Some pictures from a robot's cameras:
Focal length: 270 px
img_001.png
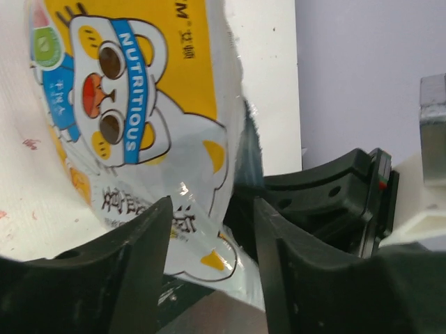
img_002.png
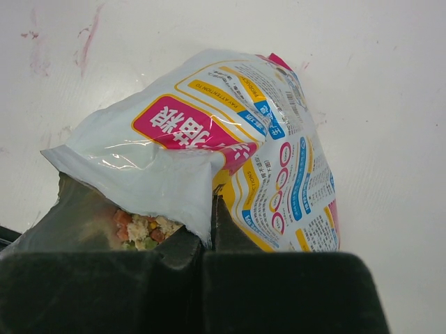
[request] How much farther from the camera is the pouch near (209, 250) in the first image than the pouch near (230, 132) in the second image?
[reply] 6 centimetres
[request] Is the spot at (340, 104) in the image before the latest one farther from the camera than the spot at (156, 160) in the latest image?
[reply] yes
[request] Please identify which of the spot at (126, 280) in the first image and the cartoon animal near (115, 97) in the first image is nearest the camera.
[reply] the spot at (126, 280) in the first image
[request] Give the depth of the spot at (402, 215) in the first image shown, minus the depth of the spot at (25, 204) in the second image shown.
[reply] -27 centimetres
